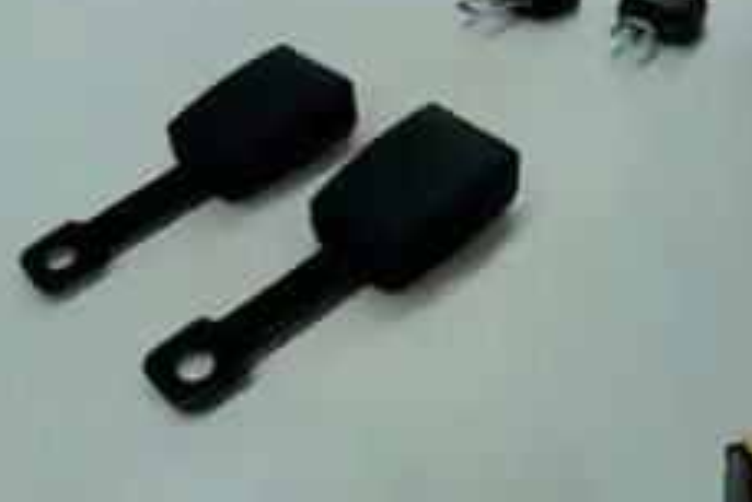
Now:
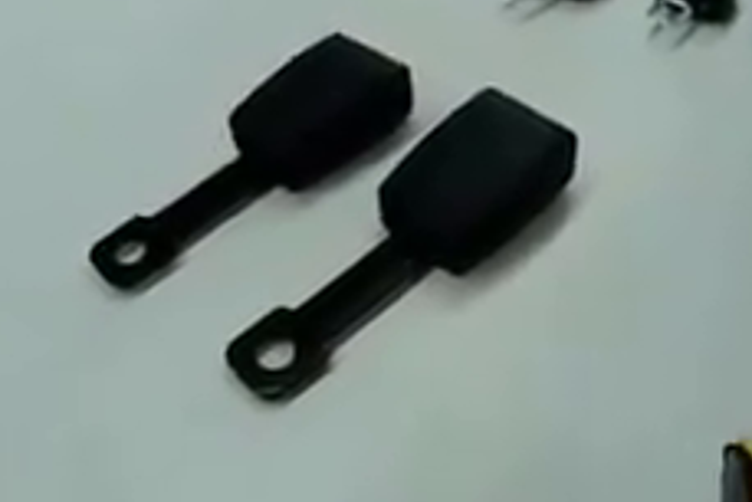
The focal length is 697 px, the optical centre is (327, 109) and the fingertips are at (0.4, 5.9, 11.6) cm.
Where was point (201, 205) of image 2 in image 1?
[135, 213]
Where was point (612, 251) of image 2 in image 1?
[557, 270]
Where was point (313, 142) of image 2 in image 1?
[259, 152]
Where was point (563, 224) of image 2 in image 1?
[505, 243]
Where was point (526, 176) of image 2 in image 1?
[466, 193]
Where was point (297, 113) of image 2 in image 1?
[238, 124]
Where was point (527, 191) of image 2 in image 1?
[466, 209]
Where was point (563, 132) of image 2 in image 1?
[506, 150]
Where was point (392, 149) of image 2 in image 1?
[332, 162]
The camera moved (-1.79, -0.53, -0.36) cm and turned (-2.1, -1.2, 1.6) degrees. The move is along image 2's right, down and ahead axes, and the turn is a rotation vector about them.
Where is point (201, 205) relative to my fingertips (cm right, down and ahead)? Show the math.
In image 1: (135, 213)
Lens distortion: too large to triangulate
Depth ≈ 27.3 cm
Right of the camera = (x - centre x) · depth / focal length = (201 - 327) · 27.3 / 697 = -4.9 cm
Down from the camera = (y - centre y) · depth / focal length = (205 - 109) · 27.3 / 697 = 3.8 cm
From the fingertips = (right, down, depth) - fingertips = (-4.9, 3.8, 27.3) - (0.4, 5.9, 11.6) = (-5.3, -2.1, 15.7) cm
Would the fingertips close on that exact spot? no
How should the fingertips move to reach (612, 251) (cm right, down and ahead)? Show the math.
In image 1: (557, 270)
Lens distortion: too large to triangulate
Depth ≈ 24.8 cm
Right of the camera ≈ 10.9 cm
Down from the camera ≈ 5.4 cm
From the fingertips = (right, down, depth) - fingertips = (10.9, 5.4, 24.8) - (0.4, 5.9, 11.6) = (10.5, -0.5, 13.2) cm
Would the fingertips close on that exact spot? no
